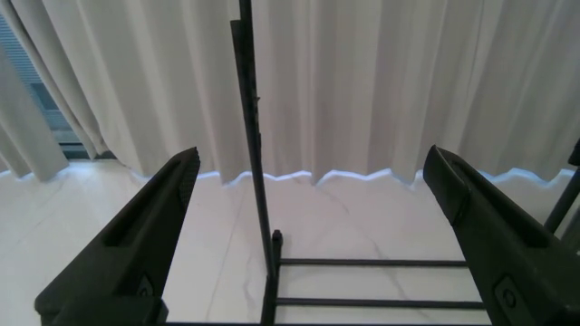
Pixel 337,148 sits 133 centimetres from the camera.
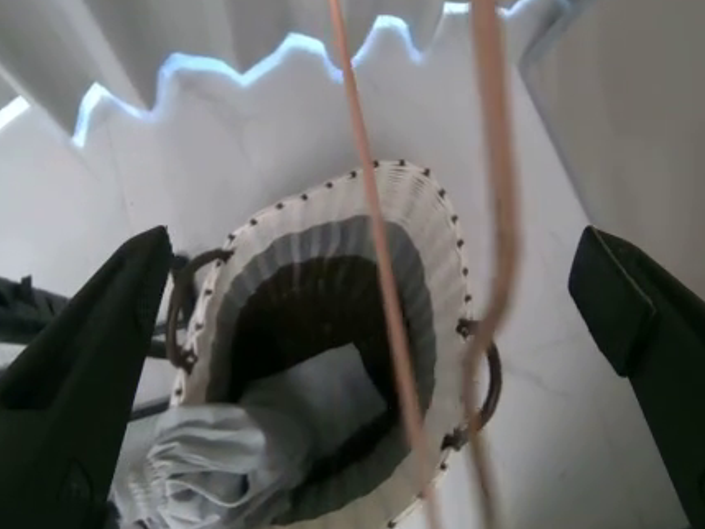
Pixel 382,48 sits 119 centimetres from the camera.
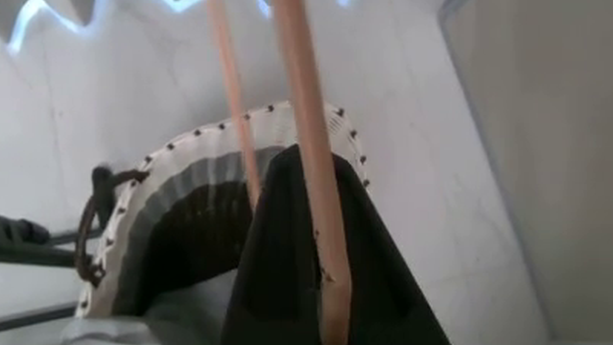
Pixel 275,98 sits 111 centimetres from the camera.
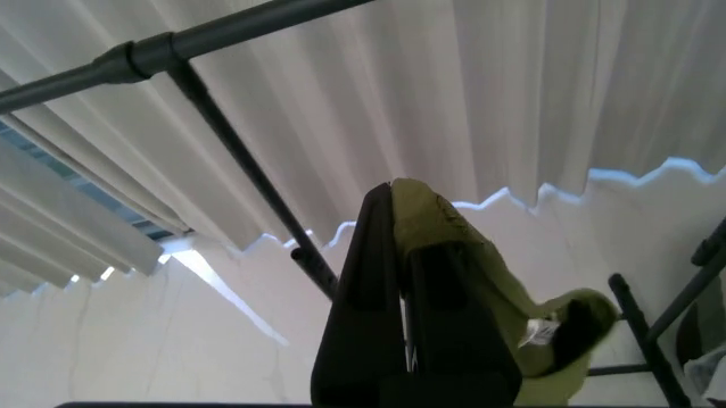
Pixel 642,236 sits 123 centimetres from the camera.
